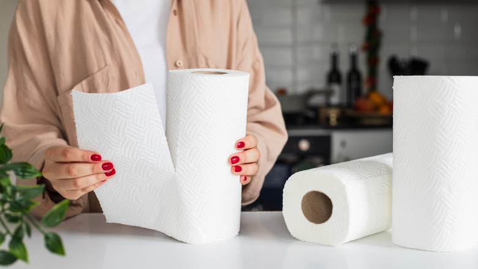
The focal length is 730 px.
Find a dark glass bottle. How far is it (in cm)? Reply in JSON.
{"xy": [353, 78], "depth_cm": 345.2}
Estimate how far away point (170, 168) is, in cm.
115.9
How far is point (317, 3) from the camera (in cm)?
347.6
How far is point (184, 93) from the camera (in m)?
1.142
